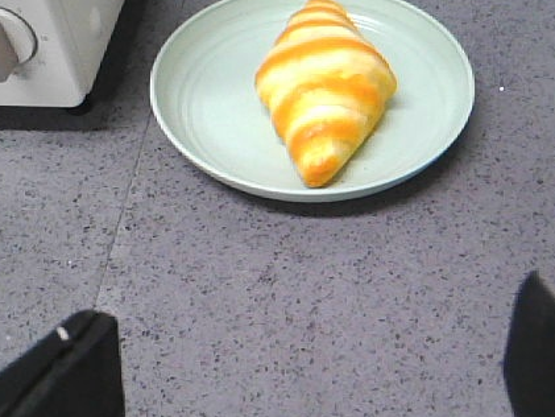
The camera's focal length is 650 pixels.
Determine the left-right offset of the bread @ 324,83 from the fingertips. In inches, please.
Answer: right: 0.4
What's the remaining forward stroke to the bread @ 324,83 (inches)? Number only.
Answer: 10.3
